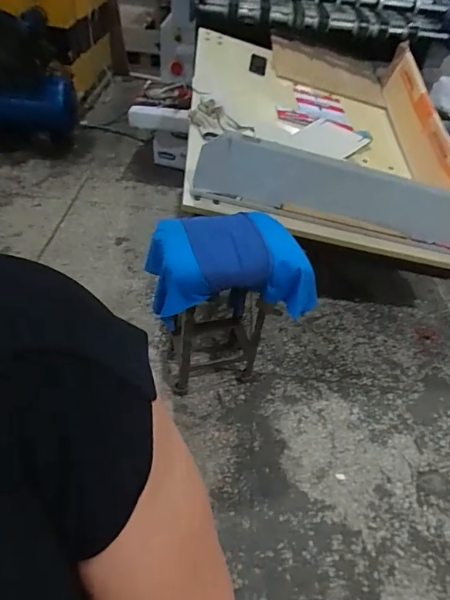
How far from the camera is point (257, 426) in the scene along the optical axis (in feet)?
4.385

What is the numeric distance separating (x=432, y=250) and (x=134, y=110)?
4.756 ft

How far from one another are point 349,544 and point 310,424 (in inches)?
13.62

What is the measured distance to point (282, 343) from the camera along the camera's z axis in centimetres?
158.7

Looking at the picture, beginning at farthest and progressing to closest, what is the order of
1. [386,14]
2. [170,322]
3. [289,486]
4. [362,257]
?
[386,14]
[362,257]
[289,486]
[170,322]

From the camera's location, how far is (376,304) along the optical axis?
1.806 metres

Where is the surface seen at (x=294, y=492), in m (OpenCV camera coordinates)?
(0.195, 0.539, 1.212)

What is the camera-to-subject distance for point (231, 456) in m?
1.272

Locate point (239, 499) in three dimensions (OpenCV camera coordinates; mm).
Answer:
(39, 546, 1185)

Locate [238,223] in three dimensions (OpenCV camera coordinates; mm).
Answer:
(36, -200, 1140)

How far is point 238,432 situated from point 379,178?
0.854m

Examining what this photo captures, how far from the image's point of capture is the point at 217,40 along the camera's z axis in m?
1.790

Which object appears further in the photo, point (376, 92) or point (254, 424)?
point (376, 92)

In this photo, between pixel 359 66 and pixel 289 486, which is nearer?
pixel 289 486

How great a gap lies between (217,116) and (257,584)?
137.1cm

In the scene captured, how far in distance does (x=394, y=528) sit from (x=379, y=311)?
0.852 metres

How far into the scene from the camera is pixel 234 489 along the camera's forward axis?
3.952 ft

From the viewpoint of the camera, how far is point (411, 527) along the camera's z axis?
3.846 feet

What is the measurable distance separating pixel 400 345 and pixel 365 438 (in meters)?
0.459

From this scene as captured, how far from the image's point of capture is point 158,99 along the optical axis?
2068 millimetres

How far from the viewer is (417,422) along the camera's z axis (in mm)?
1408

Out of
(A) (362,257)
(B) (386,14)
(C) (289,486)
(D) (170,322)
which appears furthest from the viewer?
(B) (386,14)

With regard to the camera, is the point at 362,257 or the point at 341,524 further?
the point at 362,257
